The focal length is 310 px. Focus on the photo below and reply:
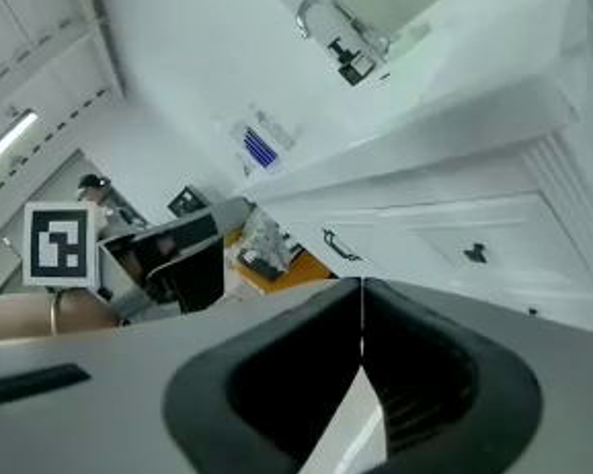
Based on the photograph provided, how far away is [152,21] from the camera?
1573mm

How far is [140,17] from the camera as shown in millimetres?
1661

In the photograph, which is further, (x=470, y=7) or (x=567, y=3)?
(x=470, y=7)

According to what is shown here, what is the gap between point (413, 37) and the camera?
548mm

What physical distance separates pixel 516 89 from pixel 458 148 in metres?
0.08

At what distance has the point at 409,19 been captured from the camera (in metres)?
0.73

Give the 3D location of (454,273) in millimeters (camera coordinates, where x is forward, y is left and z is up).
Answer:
(533, -276, -80)

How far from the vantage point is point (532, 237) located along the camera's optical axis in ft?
0.98

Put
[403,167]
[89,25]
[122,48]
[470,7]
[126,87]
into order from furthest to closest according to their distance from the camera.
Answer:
[126,87]
[122,48]
[89,25]
[470,7]
[403,167]

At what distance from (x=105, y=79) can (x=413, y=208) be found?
4296mm

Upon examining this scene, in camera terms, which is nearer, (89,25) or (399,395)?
(399,395)

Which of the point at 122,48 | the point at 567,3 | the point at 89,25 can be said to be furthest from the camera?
the point at 122,48

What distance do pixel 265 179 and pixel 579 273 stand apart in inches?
21.90

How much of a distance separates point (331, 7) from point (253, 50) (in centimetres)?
62.5

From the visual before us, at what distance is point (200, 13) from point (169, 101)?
1605 millimetres

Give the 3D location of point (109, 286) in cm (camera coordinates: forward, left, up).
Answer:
(23.4, 13.7, -4.2)

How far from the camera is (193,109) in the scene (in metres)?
2.30

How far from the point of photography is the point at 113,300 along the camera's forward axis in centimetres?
23.7

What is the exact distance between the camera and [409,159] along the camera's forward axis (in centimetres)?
26.1

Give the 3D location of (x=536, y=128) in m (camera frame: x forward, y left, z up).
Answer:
(0.145, -0.145, 0.057)

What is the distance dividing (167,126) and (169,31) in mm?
2018

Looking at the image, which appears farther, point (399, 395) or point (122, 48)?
point (122, 48)

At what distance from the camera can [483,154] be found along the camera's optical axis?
0.24 meters
